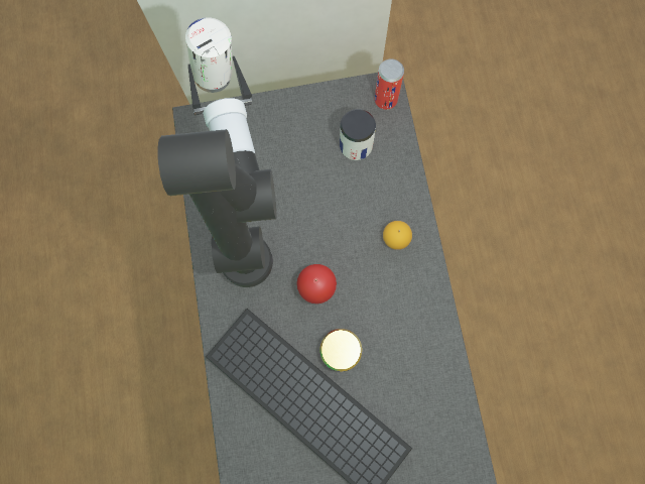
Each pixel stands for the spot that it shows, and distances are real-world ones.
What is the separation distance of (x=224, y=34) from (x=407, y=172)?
1.694ft

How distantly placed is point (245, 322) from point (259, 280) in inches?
3.54

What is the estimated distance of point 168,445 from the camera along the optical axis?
1.92m

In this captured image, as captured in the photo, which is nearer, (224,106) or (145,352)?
(224,106)

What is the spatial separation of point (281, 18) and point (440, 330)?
79.6 cm

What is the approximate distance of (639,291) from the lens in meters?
2.01

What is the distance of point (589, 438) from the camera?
1901 mm

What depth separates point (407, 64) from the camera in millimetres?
2222

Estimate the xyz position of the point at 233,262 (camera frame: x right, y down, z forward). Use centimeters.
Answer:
(-16.9, 3.9, 112.2)

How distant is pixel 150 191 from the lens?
6.963ft

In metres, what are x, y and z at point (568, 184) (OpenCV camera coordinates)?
(0.868, -0.204, 2.101)

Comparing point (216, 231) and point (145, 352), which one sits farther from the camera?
point (145, 352)

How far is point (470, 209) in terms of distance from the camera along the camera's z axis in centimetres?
208.6

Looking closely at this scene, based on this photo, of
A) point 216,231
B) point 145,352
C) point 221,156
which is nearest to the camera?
point 221,156

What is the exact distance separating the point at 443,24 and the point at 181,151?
175.0cm

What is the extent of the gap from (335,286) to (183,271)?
983 millimetres

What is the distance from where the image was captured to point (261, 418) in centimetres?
119.8

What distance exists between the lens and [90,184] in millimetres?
2133

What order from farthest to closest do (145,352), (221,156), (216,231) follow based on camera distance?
(145,352) > (216,231) > (221,156)

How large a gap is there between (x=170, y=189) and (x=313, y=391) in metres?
0.57

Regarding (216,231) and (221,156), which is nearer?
(221,156)

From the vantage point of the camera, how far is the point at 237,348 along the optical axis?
1.22m

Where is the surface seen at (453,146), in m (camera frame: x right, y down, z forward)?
(0.469, -0.342, 2.141)
